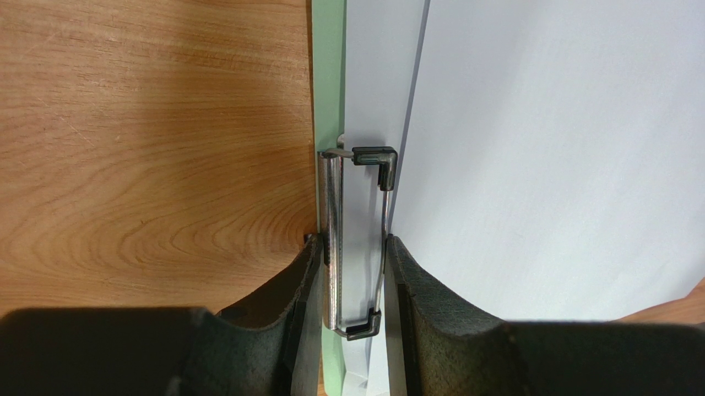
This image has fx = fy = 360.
the point at x=329, y=136 observed depth (millimetres) = 130
the point at x=523, y=310 observed depth (millimetres) = 232
the point at x=262, y=158 observed depth (millimetres) = 126
